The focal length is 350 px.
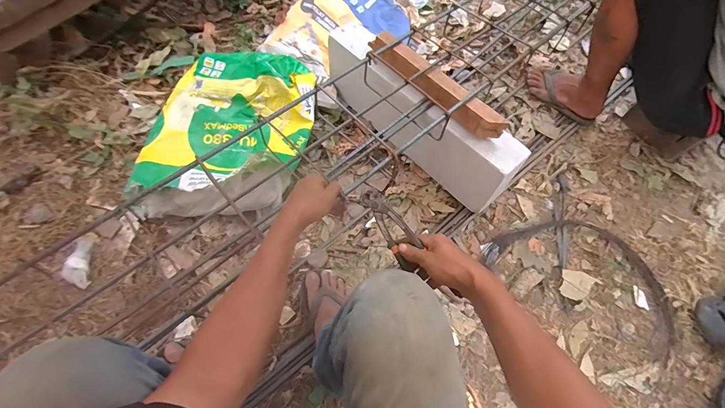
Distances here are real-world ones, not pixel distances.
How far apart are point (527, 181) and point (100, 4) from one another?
1291mm

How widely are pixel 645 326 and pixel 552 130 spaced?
555 millimetres

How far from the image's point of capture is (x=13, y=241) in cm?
80.4

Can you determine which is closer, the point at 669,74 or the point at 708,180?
the point at 669,74

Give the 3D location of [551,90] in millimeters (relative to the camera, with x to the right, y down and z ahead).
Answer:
(580, -347, 1075)

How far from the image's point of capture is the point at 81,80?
959 millimetres

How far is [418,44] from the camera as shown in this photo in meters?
1.144

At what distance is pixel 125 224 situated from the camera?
850 millimetres

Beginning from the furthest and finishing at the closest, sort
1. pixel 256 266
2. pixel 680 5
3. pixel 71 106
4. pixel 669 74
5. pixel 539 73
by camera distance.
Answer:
pixel 539 73
pixel 71 106
pixel 669 74
pixel 680 5
pixel 256 266

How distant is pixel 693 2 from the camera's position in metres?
0.695

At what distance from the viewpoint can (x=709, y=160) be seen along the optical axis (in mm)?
1008

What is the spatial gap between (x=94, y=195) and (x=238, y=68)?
491 millimetres

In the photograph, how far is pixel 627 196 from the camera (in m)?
0.960

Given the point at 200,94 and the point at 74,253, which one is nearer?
the point at 74,253

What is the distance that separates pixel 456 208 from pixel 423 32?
25.14 inches

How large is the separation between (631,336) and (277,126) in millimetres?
992

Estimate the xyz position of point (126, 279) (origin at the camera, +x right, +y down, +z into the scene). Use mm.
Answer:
(-537, 173, 797)

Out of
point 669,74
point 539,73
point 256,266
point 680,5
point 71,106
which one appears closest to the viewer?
point 256,266

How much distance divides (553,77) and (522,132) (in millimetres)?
223

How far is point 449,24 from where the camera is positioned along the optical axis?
1.213 metres

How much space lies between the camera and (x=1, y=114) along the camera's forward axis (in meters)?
0.902

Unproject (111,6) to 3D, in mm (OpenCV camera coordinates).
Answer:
(-730, -574, 1019)

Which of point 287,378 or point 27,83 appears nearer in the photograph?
point 287,378
